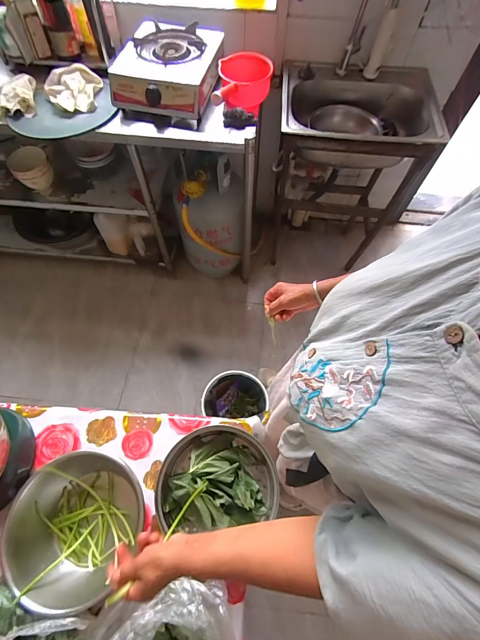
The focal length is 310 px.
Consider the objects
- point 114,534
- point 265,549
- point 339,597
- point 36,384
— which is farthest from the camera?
point 36,384

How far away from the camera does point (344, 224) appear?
1.966m

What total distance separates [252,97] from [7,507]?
1408 mm

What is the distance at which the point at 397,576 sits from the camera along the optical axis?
0.246 metres

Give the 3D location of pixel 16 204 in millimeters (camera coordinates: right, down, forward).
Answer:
(-968, -498, 1337)

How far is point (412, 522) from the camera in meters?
0.242

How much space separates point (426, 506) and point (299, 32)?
1.512 metres

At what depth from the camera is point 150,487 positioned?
0.766 metres

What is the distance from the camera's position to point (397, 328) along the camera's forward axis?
284 mm

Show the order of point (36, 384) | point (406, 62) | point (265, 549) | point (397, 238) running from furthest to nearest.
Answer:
point (397, 238) → point (36, 384) → point (406, 62) → point (265, 549)

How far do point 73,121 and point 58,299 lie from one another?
0.845 m

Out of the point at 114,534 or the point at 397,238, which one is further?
the point at 397,238

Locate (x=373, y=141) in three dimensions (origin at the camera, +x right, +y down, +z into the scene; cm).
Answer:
(45.1, -60.2, 104.3)

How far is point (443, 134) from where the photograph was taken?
3.367 feet

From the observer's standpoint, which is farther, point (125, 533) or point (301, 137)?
point (301, 137)

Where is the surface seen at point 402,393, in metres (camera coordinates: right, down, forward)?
(0.133, 0.060, 0.252)

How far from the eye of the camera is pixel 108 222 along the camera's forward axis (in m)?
1.428

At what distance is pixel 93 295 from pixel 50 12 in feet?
3.457

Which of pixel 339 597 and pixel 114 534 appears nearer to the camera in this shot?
pixel 339 597

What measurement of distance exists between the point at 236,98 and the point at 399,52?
2.161ft

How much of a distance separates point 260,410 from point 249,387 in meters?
0.131

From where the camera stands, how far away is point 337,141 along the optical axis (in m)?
1.052

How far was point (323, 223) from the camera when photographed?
2048mm
